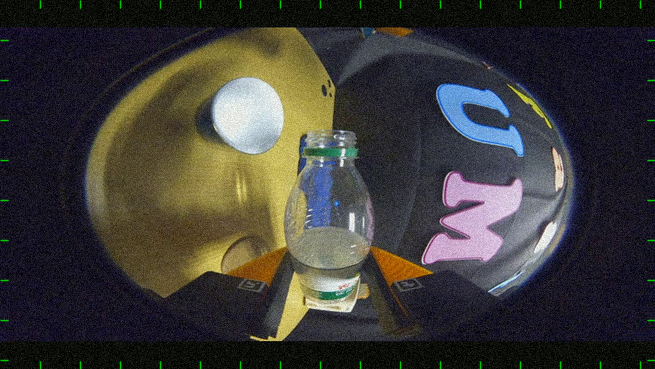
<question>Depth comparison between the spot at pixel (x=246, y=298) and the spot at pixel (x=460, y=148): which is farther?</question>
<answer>spot at pixel (x=460, y=148)</answer>
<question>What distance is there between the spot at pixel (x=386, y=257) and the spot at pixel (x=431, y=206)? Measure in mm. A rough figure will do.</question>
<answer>441</answer>
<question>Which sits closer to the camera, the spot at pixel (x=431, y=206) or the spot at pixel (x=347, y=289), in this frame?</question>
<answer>spot at pixel (x=347, y=289)</answer>
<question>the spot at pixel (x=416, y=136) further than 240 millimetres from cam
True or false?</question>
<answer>True.</answer>
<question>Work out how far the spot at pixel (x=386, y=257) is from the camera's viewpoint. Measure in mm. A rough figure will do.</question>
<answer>112</answer>
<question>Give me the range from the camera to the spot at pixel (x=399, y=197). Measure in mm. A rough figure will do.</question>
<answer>488</answer>
